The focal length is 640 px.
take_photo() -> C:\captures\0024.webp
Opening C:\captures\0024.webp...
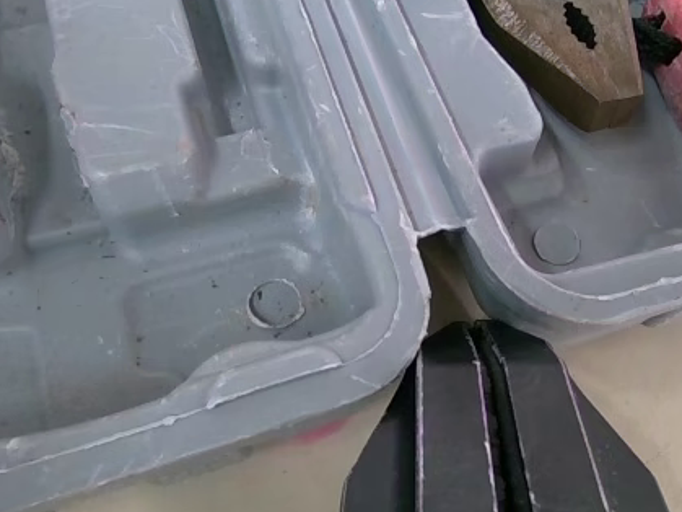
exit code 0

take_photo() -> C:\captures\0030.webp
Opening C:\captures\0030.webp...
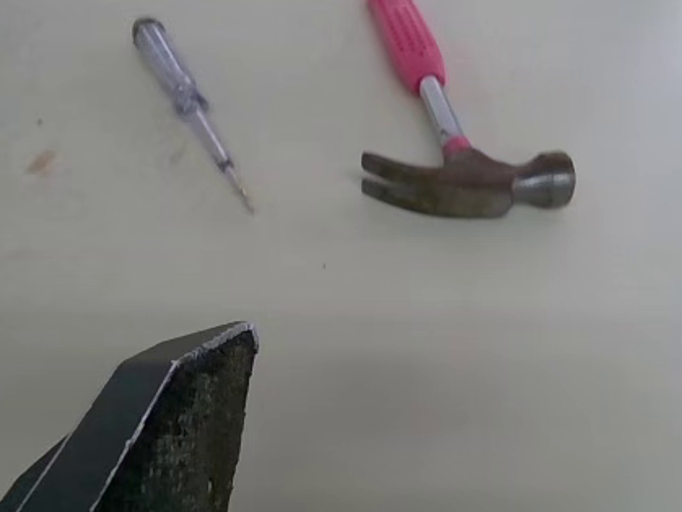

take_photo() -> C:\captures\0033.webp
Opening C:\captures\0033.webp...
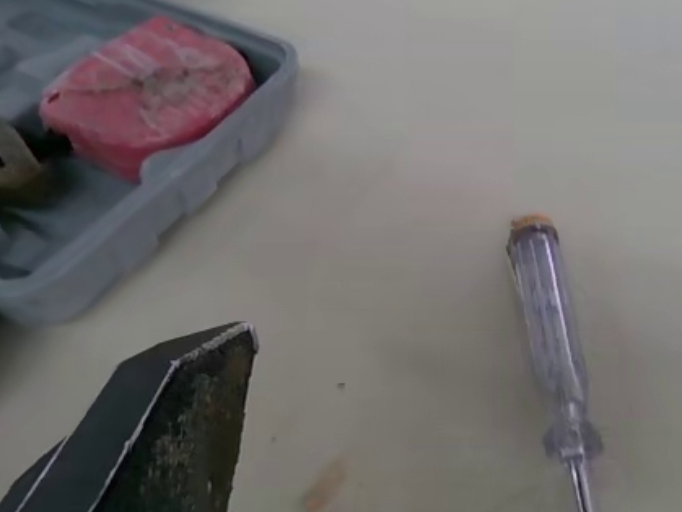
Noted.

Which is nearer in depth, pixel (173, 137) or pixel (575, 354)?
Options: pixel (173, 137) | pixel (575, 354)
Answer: pixel (575, 354)
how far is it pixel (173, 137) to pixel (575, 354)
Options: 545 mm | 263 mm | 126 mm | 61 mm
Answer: 126 mm
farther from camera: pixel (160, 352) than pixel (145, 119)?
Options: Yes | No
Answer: No
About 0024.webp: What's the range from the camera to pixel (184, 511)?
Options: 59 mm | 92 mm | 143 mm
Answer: 92 mm
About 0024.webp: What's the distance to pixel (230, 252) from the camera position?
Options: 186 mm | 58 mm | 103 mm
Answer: 103 mm
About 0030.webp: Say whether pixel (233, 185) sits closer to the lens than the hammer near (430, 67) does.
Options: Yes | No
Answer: Yes
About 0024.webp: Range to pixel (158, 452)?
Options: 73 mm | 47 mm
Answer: 73 mm
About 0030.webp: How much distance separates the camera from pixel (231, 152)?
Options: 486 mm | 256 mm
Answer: 256 mm
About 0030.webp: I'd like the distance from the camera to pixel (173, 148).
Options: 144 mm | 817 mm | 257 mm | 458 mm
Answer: 257 mm
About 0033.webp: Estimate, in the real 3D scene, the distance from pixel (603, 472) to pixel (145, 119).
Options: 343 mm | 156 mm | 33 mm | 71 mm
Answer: 156 mm
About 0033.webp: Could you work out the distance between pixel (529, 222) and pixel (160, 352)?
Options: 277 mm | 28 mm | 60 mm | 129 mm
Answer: 129 mm
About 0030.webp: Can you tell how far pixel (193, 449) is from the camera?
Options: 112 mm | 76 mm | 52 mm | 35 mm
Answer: 76 mm
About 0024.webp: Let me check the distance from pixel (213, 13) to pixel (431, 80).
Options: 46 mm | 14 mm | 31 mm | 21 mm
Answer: 46 mm
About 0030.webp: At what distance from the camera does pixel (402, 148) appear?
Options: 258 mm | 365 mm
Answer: 258 mm
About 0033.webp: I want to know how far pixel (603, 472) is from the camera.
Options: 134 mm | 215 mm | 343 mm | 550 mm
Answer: 134 mm
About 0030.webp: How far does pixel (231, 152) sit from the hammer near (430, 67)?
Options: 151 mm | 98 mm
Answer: 98 mm
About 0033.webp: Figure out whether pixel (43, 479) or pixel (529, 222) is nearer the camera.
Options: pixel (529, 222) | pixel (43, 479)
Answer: pixel (43, 479)
